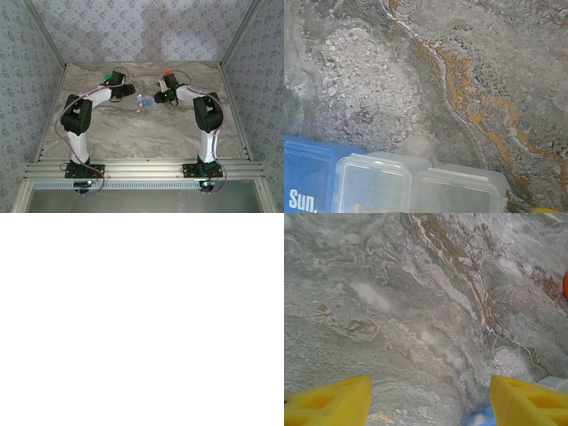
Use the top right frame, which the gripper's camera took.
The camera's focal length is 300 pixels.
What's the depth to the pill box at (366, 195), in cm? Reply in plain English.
Seen from the camera, the pill box at (366, 195) lies at a depth of 10.1 centimeters.

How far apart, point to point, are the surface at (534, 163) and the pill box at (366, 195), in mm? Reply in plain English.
Between the surface at (534, 163) and the pill box at (366, 195), the distance is 59 millimeters.

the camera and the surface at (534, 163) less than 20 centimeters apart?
Yes

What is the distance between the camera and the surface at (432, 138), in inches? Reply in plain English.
From where the picture was taken, the surface at (432, 138) is about 4.6 inches away.

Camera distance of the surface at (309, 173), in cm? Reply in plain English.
Seen from the camera, the surface at (309, 173) lies at a depth of 11.1 centimeters.

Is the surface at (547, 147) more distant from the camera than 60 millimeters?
Yes

